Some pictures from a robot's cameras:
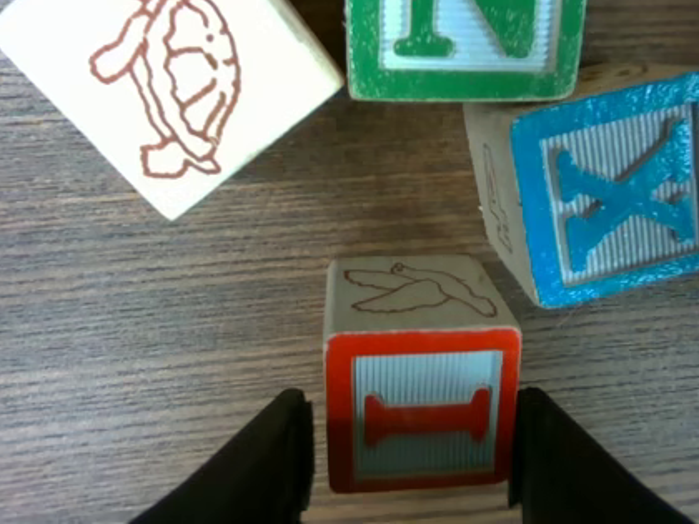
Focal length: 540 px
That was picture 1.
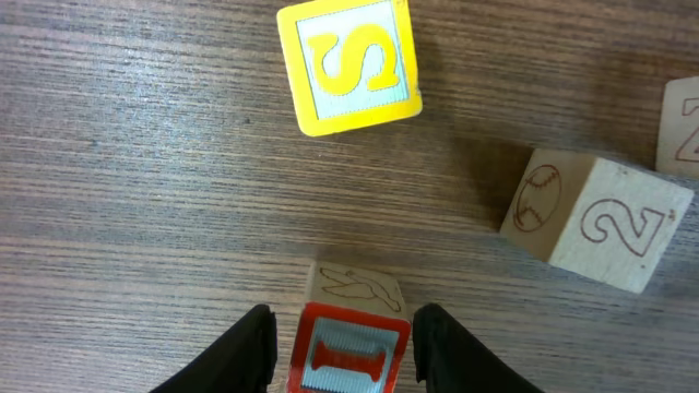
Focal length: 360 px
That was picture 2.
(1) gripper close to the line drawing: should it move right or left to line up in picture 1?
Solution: left
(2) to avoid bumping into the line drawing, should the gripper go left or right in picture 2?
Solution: left
